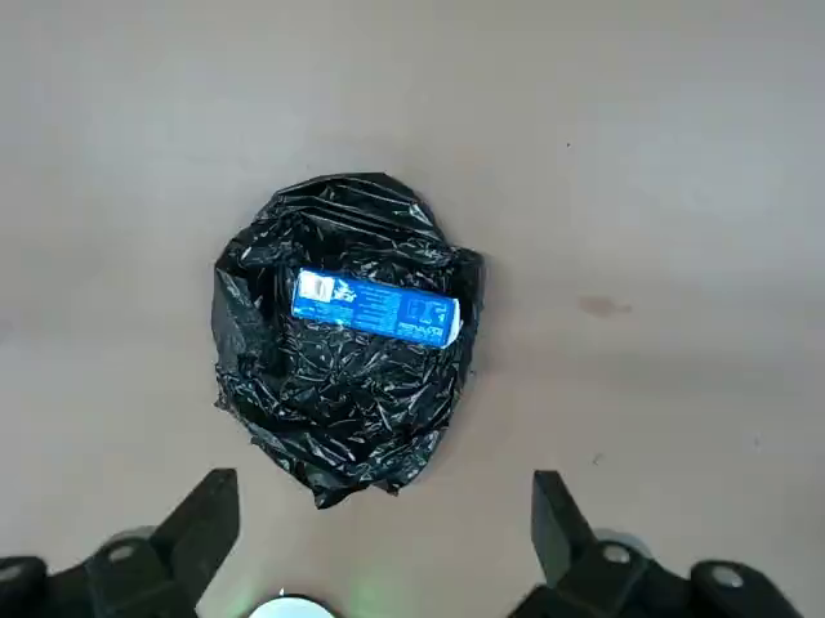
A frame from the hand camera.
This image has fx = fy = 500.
Would the claim that the black bag @ 348,406 is larger than the blue pack be incorrect for the real objects? no
If someone assumed the black bag @ 348,406 was exactly as large as the blue pack, would they overestimate or underestimate the size of the black bag @ 348,406? underestimate
